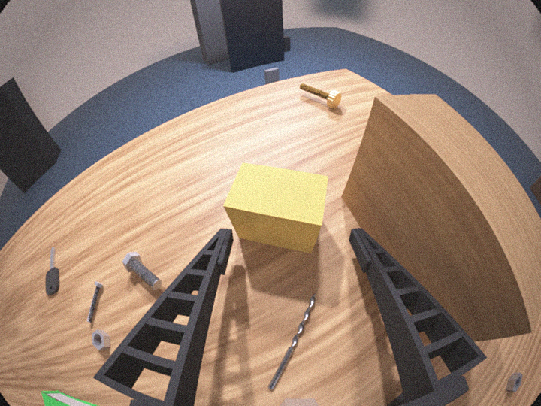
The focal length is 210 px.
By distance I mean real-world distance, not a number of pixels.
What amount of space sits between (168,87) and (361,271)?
262.4 centimetres

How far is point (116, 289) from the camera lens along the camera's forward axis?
0.105 m

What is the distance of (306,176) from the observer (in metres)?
0.099

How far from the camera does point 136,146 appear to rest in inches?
7.25

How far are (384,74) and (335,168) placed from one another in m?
2.734

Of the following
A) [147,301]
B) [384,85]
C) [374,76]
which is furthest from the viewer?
[374,76]

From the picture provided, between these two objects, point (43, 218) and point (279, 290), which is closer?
point (279, 290)

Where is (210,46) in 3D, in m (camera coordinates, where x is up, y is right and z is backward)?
(2.000, -0.772, -2.010)

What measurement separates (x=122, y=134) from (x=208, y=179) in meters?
2.001

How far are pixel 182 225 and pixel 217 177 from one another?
45 millimetres

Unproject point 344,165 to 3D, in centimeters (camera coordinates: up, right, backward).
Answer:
(2.9, 5.7, -15.0)

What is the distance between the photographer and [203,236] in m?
0.125

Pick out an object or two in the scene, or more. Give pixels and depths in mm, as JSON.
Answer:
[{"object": "bolt", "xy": [140, 270], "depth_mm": 103}, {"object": "key", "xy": [52, 277], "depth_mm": 102}, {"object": "nut", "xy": [98, 340], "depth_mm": 81}, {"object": "block", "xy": [277, 206], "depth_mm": 90}]

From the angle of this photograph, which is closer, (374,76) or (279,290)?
(279,290)

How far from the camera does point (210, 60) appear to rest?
7.124ft

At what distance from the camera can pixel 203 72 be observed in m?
2.075

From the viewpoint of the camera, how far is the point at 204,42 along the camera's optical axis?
193.2cm

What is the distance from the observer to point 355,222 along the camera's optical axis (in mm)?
124
